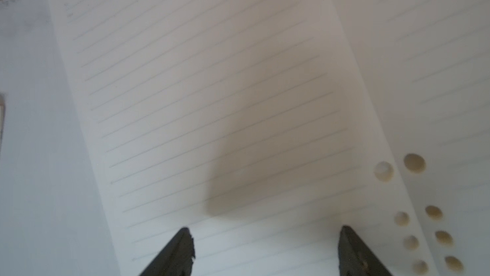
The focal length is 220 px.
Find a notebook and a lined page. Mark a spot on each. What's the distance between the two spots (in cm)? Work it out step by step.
Notebook: at (317, 76), depth: about 10.1 cm
Lined page: at (233, 131), depth: about 10.9 cm
Gap in the image plane: about 4.6 cm
Depth gap = 10.9 - 10.1 = 0.8 cm
Distance = sqrt(gap in the image plane^2 + depth gap^2) = sqrt(4.6^2 + 0.8^2) = 4.7 cm
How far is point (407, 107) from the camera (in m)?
0.094
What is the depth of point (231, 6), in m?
0.109
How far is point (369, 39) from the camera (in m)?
0.097
